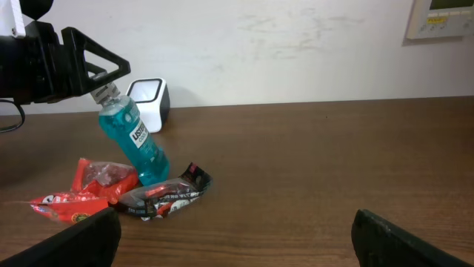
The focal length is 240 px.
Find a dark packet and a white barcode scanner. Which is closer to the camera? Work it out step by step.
Dark packet: pixel (149, 202), depth ≈ 30.8 cm
White barcode scanner: pixel (147, 91), depth ≈ 54.0 cm
Compare the depths: 30.8 < 54.0
Closer: dark packet
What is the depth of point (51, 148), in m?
0.507
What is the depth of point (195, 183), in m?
0.341
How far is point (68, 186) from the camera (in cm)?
39.0
